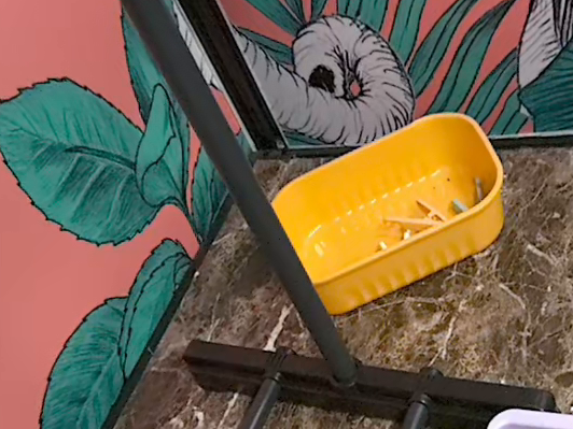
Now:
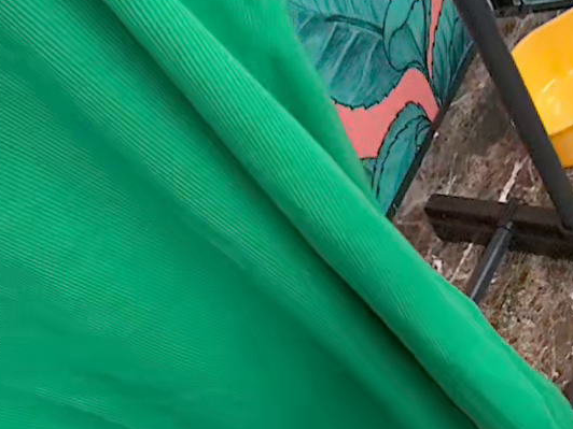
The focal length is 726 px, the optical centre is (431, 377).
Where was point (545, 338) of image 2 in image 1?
out of view
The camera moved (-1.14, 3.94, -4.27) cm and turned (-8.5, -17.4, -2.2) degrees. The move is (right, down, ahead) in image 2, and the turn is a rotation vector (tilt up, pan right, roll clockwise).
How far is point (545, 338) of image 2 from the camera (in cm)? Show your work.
In image 1: out of view, so can't triangulate
Estimated depth ≈ 69.6 cm
